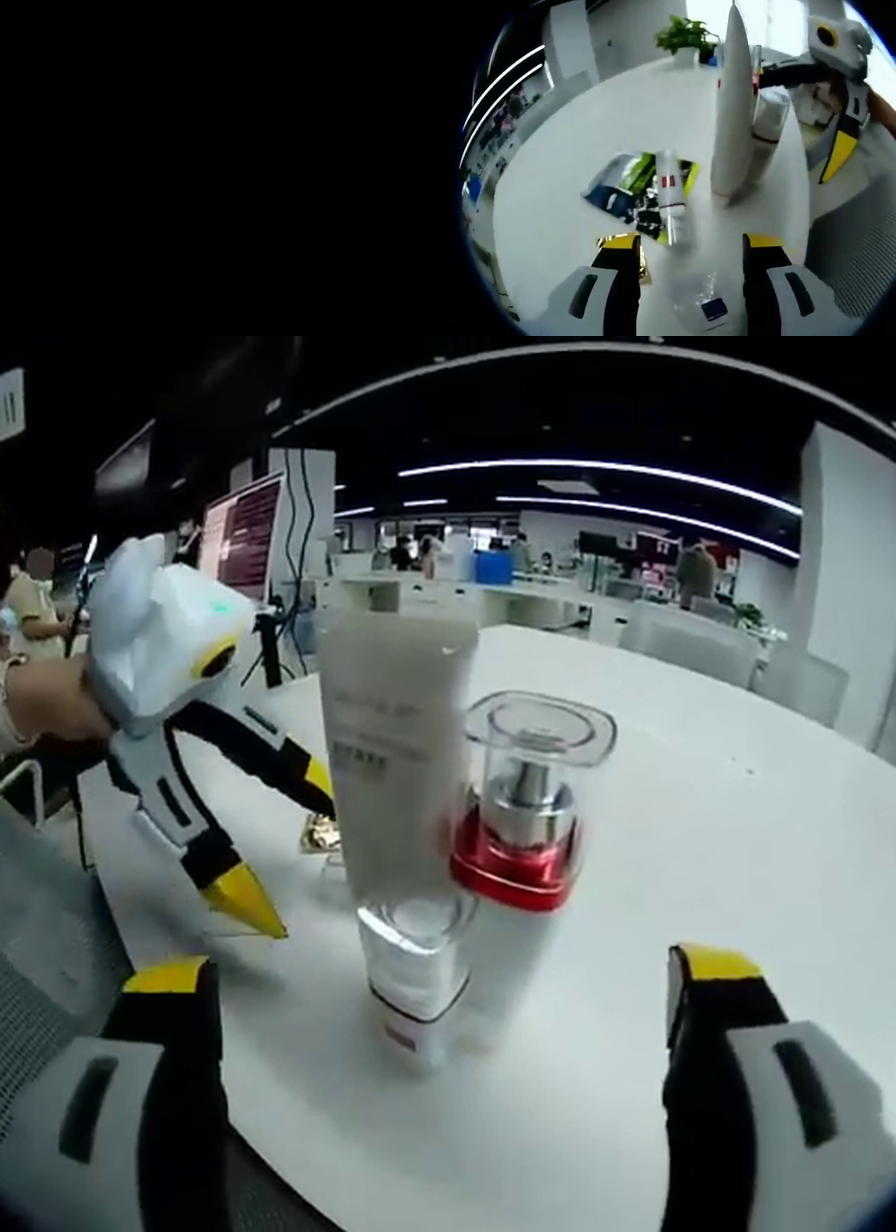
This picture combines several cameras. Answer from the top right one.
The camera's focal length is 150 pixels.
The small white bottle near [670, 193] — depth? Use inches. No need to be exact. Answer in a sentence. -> The distance from the camera to the small white bottle near [670, 193] is 6 inches.
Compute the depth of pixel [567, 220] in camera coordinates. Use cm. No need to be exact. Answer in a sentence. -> Pixel [567, 220] is at a depth of 17 centimeters.
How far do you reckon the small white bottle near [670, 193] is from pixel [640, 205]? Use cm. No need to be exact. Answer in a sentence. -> The Euclidean distance from the small white bottle near [670, 193] to pixel [640, 205] measures 5 centimeters.
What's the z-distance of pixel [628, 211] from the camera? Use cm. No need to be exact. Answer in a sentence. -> From the lens, pixel [628, 211] is about 17 centimeters away.
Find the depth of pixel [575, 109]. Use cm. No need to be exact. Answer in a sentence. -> Looking through the camera, pixel [575, 109] is about 49 centimeters away.
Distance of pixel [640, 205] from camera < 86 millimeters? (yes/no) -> No.
